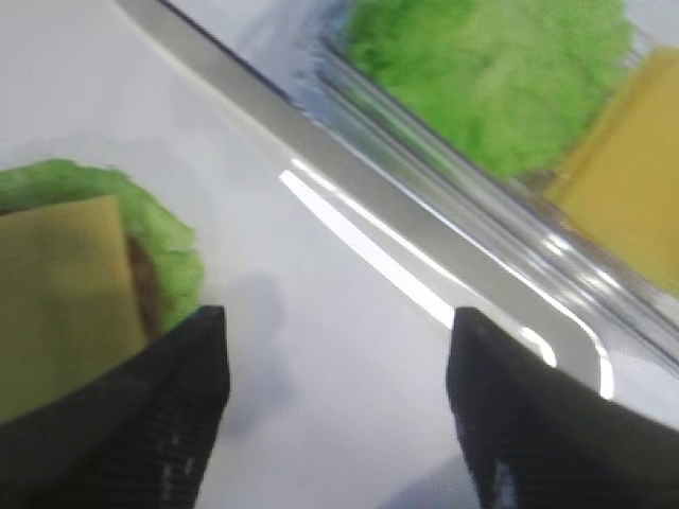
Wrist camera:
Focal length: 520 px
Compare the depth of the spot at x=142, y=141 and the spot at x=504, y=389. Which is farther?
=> The spot at x=142, y=141 is further away.
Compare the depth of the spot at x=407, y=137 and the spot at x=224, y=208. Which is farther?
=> The spot at x=224, y=208 is further away.
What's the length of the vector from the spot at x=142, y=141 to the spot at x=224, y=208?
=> It's about 4.5 centimetres.
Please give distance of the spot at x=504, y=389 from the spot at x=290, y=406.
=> Best guess: 14.4 centimetres.
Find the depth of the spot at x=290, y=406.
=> It's 21.6 centimetres away.
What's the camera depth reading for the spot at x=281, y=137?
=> I'd say 22.7 centimetres.
